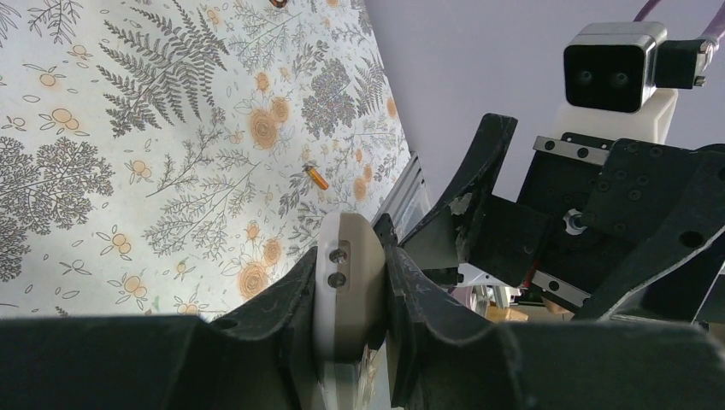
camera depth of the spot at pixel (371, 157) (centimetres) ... 64.7
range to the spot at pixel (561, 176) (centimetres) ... 22.8
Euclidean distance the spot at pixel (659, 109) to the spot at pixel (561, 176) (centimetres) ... 6.0
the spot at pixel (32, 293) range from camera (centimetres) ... 23.6
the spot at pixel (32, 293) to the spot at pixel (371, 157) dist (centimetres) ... 49.1
